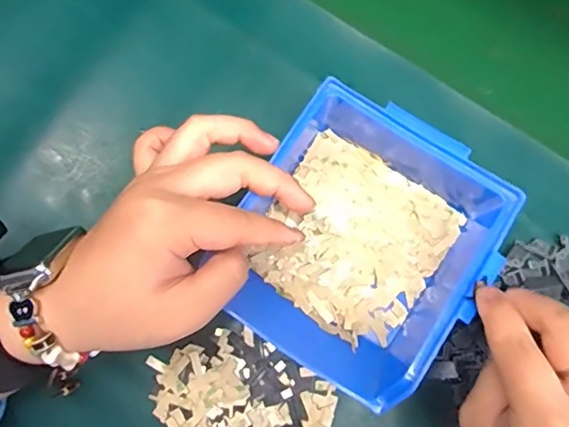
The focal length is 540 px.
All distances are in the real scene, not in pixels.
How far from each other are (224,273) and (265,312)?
0.071m

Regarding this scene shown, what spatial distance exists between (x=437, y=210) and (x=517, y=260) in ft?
0.181

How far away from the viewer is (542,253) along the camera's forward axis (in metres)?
0.331

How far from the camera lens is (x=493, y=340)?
237 mm

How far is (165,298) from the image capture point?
0.785 ft

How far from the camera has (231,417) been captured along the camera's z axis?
317 millimetres

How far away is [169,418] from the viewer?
317mm

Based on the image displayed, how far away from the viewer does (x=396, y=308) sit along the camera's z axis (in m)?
0.330

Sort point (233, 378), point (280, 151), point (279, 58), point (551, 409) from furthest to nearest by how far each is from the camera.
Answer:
1. point (279, 58)
2. point (233, 378)
3. point (280, 151)
4. point (551, 409)

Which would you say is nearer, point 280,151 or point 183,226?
point 183,226

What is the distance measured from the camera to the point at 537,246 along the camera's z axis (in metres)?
0.334

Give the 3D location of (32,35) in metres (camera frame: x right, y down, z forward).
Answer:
(-0.174, -0.123, 0.367)

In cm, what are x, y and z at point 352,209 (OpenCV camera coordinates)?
(4.1, -0.3, 32.9)

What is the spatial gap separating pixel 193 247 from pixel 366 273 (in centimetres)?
12.9

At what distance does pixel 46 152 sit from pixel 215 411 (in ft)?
0.651

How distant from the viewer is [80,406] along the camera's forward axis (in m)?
0.320

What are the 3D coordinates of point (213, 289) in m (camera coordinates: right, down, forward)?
(-0.033, 0.035, 0.251)

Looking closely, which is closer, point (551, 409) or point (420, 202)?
point (551, 409)

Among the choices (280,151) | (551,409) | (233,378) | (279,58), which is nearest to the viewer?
(551,409)

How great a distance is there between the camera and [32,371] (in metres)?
0.264

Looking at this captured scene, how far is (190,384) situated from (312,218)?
12.2cm

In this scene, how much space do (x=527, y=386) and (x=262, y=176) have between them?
0.472ft

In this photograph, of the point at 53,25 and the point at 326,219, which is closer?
the point at 326,219
